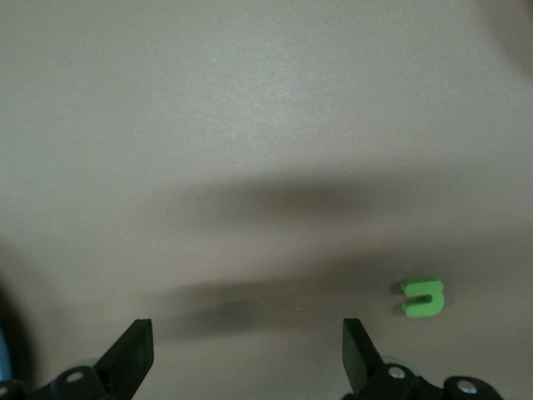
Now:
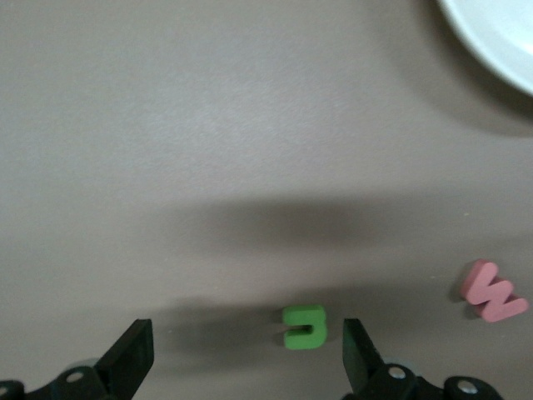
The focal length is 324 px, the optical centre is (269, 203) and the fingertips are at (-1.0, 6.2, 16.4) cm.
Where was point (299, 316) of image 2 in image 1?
[418, 287]
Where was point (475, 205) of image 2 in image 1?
out of view
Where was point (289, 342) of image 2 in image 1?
[409, 311]
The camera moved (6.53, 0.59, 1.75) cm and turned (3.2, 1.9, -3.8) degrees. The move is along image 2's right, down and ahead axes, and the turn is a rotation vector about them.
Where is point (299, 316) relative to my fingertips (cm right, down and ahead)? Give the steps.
Match in image 1: (418, 287)
Lens distortion: small
Without the rotation = (418, 287) rotated by (-3.2, -1.9, 3.8) degrees = (401, 315)
Shift in x = 401 - 299 = 102 px
Pixels from centre = 401 - 269 = 132 px
Depth = (focal length × move right - pixels from centre × move ahead) / shift = (324 × 6.53 - 132 × 1.75) / 102 = (2115.72 - 231) / 102 = 1884.72 / 102 = 18.5 cm
Right of the camera = (x - centre x) × depth / focal length = (299 - 269) × 18.5 / 324 = 1.7 cm
Down from the camera = (y - centre y) × depth / focal length = (316 - 203) × 18.5 / 324 = 6.5 cm
From the fingertips = (right, down, depth) - fingertips = (1.7, 6.5, 18.5) - (-1.0, 6.2, 16.4) = (2.7, 0.3, 2.1) cm
Between the fingers? no
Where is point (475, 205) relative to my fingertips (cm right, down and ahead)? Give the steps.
Match in image 1: out of view, so can't triangulate
Estimated depth ≈ 18.0 cm
Right of the camera ≈ 11.6 cm
Down from the camera ≈ 0.1 cm
From the fingertips = (right, down, depth) - fingertips = (11.6, 0.1, 18.0) - (-1.0, 6.2, 16.4) = (12.6, -6.1, 1.6) cm
Between the fingers? no
